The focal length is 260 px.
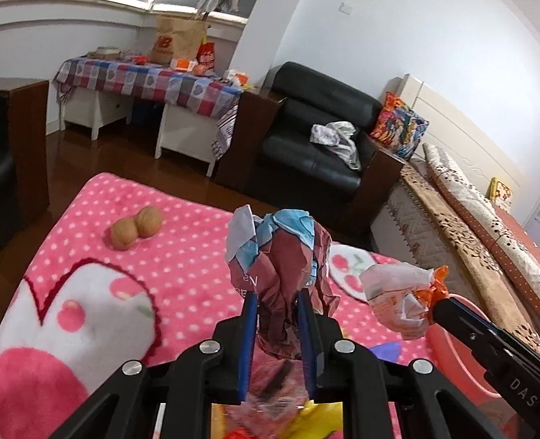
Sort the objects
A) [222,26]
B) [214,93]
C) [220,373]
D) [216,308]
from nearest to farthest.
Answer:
1. [220,373]
2. [216,308]
3. [214,93]
4. [222,26]

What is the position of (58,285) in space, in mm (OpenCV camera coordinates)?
(-207, 61, 182)

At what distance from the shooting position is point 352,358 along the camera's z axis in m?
0.069

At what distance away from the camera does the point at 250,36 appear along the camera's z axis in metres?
1.481

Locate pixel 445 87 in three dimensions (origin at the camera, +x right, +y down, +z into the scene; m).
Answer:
(1.389, -1.085, 1.515)

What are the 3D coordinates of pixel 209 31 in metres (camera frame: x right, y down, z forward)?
(-0.466, -1.436, 1.537)

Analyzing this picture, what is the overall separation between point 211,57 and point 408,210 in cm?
170.2

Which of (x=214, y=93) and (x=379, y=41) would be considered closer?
(x=214, y=93)

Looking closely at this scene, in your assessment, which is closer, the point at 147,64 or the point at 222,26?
the point at 147,64

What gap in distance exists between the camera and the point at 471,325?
0.117 metres

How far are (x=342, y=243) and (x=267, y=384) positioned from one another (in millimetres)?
1264

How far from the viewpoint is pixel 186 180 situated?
135.3 cm

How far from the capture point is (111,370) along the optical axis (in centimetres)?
15.3

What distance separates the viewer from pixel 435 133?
161.1cm

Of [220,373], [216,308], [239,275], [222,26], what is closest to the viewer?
[220,373]

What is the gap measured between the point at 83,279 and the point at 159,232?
116 mm

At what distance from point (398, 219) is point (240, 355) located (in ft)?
4.213

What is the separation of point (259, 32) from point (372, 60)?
84.1cm

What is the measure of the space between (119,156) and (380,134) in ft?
5.375

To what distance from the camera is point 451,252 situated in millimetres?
748

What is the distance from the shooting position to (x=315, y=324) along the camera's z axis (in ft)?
0.294

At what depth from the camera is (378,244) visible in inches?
50.92

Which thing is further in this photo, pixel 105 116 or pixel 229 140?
pixel 105 116
